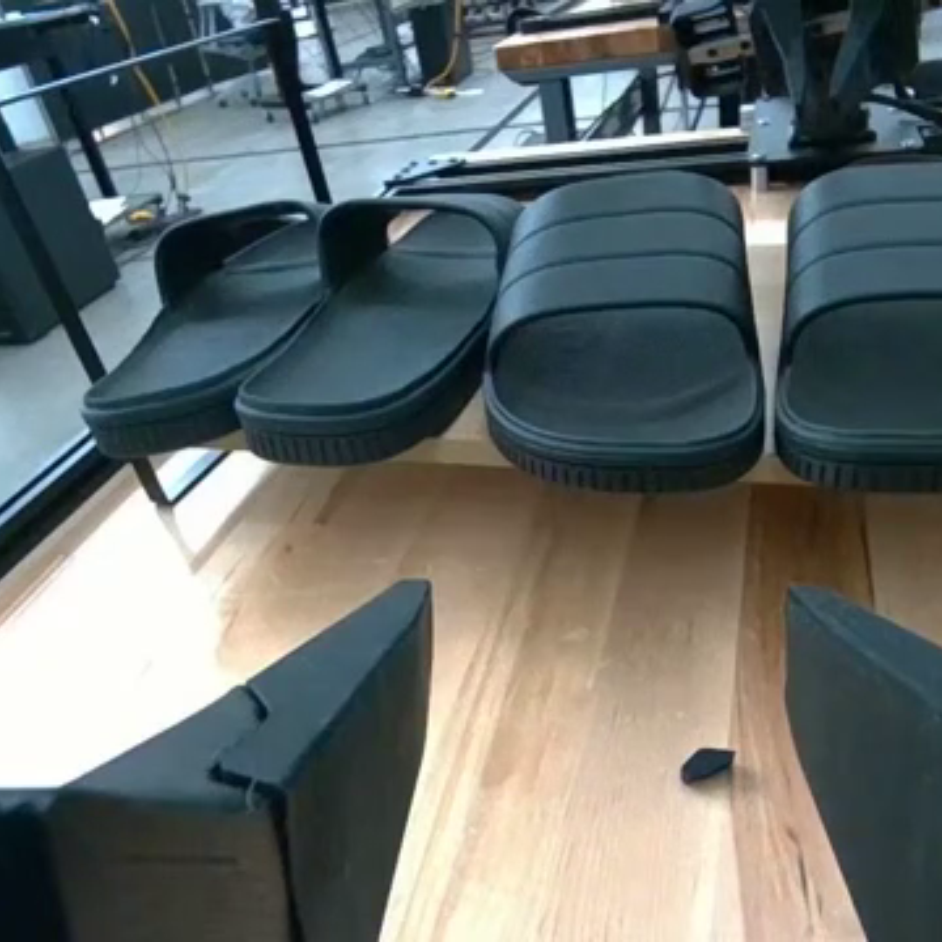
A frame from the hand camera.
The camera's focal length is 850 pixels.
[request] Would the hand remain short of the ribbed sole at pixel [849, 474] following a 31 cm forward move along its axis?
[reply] Nope.
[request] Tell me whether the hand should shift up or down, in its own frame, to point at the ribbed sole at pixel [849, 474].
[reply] Down.
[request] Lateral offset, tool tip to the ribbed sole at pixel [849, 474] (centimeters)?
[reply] Right: 7.7 cm.
